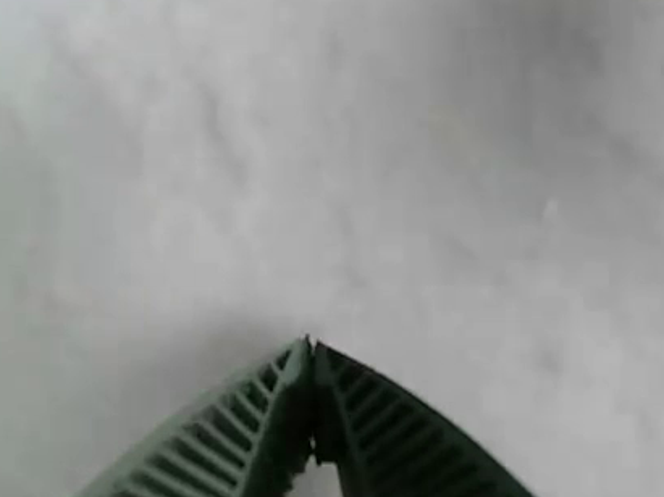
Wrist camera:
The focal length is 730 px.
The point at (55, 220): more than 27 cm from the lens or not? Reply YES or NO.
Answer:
NO
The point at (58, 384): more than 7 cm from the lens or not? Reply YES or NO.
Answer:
YES
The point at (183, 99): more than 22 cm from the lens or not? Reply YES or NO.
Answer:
NO
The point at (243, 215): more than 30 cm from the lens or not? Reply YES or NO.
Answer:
NO
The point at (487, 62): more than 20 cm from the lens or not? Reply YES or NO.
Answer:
NO
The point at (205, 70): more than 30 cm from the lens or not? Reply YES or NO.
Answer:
NO
